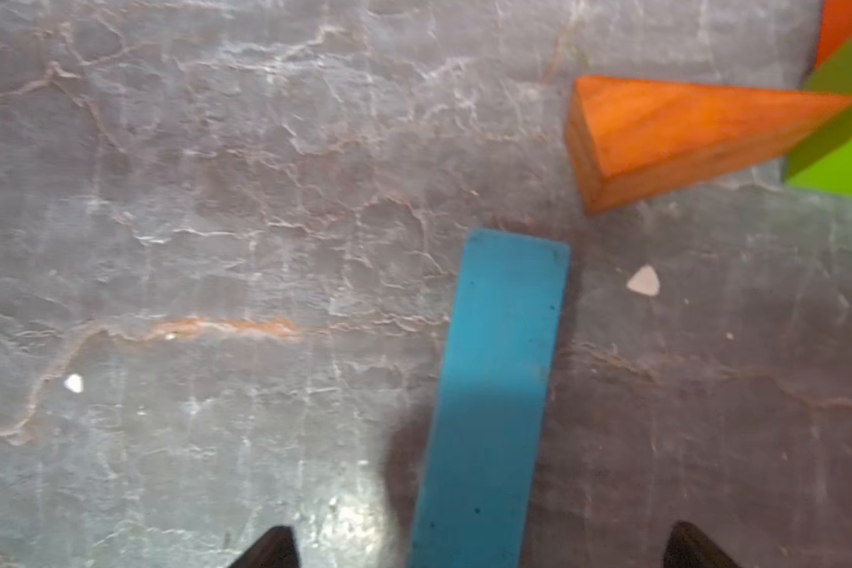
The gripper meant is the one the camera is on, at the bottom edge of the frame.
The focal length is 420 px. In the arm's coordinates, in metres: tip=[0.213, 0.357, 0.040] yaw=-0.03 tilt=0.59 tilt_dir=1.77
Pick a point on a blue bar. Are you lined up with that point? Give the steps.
Blue bar: at (494, 412)
Spot straight below the gripper: (486, 528)
Error right in the picture ≈ 0.002 m
Error up in the picture ≈ 0.028 m
Picture right, in the arm's axes = (cos(yaw), sin(yaw)) = (cos(-0.03), sin(-0.03)) = (1.000, -0.030)
Picture up, in the arm's axes = (-sin(yaw), cos(yaw)) = (0.030, 1.000)
Move = error right × picture right + error up × picture up = 0.002 × (1.000, -0.030) + 0.028 × (0.030, 1.000) = (0.003, 0.028) m
Goal = tip + move = (0.213, 0.357) + (0.003, 0.028) = (0.216, 0.385) m
Distance to move = √(0.003² + 0.028²) = 0.028 m
Lined up (within 0.02 m)? 0.028 ≥ 0.02, so no
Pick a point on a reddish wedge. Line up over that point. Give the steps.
Reddish wedge: at (680, 135)
Spot straight below the gripper: (486, 528)
Error right in the picture ≈ 0.047 m
Error up in the picture ≈ 0.090 m
Picture right, in the arm's axes = (cos(yaw), sin(yaw)) = (cos(-0.03), sin(-0.03)) = (1.000, -0.030)
Picture up, in the arm's axes = (-sin(yaw), cos(yaw)) = (0.030, 1.000)
Move = error right × picture right + error up × picture up = 0.047 × (1.000, -0.030) + 0.090 × (0.030, 1.000) = (0.050, 0.089) m
Goal = tip + move = (0.213, 0.357) + (0.050, 0.089) = (0.263, 0.446) m
Distance to move = √(0.050² + 0.089²) = 0.102 m
Lined up to begin with (within 0.02 m)? 0.102 ≥ 0.02, so no
